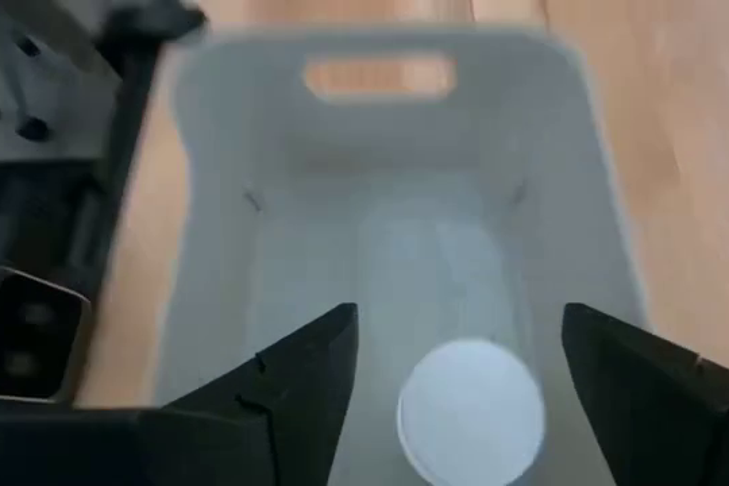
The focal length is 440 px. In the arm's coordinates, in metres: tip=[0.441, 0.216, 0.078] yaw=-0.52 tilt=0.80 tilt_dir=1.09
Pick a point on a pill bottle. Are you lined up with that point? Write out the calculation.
Pill bottle: pixel (470, 407)
Where the gripper would land if lowered straight down: (458, 325)
Gap right in the image ≈ 0.002 m
Gap up in the image ≈ -0.020 m
Image right, in the arm's axes = (cos(yaw), sin(yaw)) = (cos(-0.52), sin(-0.52)) = (0.868, -0.497)
Image up, in the arm's axes = (-sin(yaw), cos(yaw)) = (0.497, 0.868)
Move = gap right · image right + gap up · image up = 0.002 · (0.868, -0.497) + (-0.020) · (0.497, 0.868) = (-0.008, -0.018) m
Target = tip + move = (0.441, 0.216) + (-0.008, -0.018) = (0.433, 0.198) m
Length of the move = √((-0.008)² + (-0.018)²) = 0.01970 m
Lined up (within 0.02 m)? 0.01970 < 0.02, so yes
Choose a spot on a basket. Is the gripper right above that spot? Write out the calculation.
Basket: pixel (209, 231)
Where the gripper would land if lowered straight down: (458, 325)
Gap right in the image ≈ -0.092 m
Gap up in the image ≈ 0.045 m
Image right, in the arm's axes = (cos(yaw), sin(yaw)) = (cos(-0.52), sin(-0.52)) = (0.868, -0.497)
Image up, in the arm's axes = (-sin(yaw), cos(yaw)) = (0.497, 0.868)
Move = gap right · image right + gap up · image up = -0.092 · (0.868, -0.497) + 0.045 · (0.497, 0.868) = (-0.057, 0.085) m
Target = tip + move = (0.441, 0.216) + (-0.057, 0.085) = (0.384, 0.301) m
Length of the move = √((-0.057)² + 0.085²) = 0.102 m
Lined up (within 0.02 m)? 0.102 ≥ 0.02, so no
